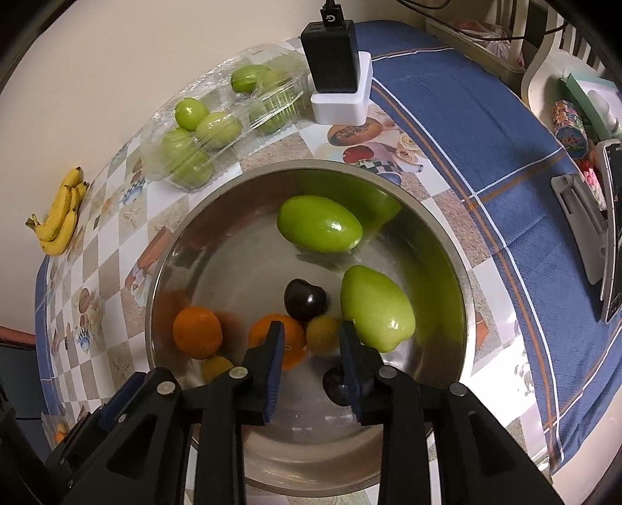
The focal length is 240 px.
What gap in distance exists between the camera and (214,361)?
156mm

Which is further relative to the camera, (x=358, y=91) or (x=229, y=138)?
(x=229, y=138)

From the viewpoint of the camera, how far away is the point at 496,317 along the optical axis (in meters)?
0.129

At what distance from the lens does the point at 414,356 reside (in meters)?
0.138

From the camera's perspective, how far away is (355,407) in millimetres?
72

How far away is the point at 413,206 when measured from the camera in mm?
131

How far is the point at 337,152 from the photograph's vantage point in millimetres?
191

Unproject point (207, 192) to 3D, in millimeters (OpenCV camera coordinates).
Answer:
(-104, -75, 218)

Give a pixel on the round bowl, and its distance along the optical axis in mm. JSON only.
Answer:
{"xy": [464, 303], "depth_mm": 112}

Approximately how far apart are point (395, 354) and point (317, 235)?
0.094 m

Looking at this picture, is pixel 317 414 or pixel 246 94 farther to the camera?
pixel 246 94

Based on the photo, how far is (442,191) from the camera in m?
0.159

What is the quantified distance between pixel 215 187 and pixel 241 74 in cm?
14.9

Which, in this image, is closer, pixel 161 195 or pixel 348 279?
pixel 348 279

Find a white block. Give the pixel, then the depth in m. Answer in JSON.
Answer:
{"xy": [338, 101], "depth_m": 0.172}

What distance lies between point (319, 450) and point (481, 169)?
0.261m

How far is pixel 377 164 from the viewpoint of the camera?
178mm

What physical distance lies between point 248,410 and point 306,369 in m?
0.098

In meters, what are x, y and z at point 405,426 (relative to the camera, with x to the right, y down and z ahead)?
(0.027, 0.044, 0.052)
